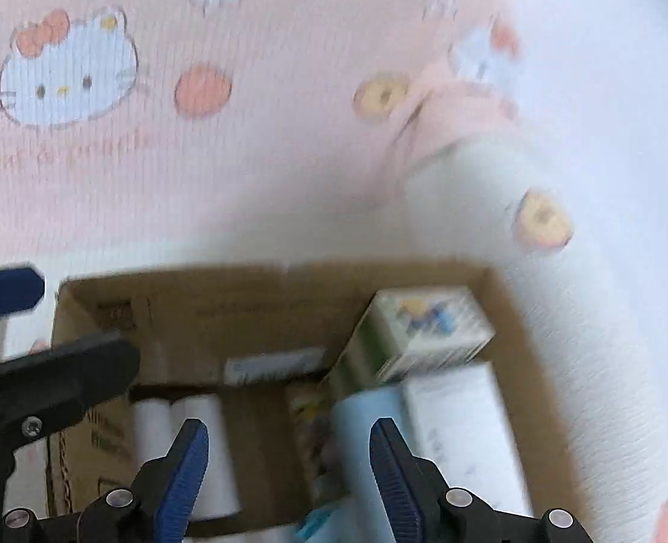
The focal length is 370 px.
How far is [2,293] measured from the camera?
78 millimetres

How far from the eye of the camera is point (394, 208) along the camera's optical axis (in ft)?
1.419

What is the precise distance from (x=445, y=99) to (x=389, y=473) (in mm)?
362

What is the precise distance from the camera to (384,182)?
45.8 centimetres

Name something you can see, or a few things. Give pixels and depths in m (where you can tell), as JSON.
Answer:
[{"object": "open cardboard box", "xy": [93, 463]}, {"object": "white spiral notebook", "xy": [462, 435], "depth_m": 0.210}, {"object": "light blue booklet", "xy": [362, 440]}]

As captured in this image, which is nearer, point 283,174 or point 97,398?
point 97,398

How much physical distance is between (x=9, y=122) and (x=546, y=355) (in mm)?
566

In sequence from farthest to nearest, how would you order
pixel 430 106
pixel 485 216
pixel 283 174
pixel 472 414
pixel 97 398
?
pixel 283 174 > pixel 430 106 > pixel 485 216 > pixel 472 414 > pixel 97 398

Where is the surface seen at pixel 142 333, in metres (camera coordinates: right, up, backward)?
(-0.108, -0.033, -0.187)

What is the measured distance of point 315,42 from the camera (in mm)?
362

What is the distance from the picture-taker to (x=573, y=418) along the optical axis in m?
0.209

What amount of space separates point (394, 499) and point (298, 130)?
1.361 feet

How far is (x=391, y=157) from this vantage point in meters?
0.436

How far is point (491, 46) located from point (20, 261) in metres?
0.609

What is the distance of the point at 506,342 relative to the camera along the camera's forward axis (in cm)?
25.9

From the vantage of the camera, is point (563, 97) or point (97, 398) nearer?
point (97, 398)

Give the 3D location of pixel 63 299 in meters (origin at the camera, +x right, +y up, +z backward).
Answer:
(-0.120, -0.008, -0.133)

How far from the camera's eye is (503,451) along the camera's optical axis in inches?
8.19
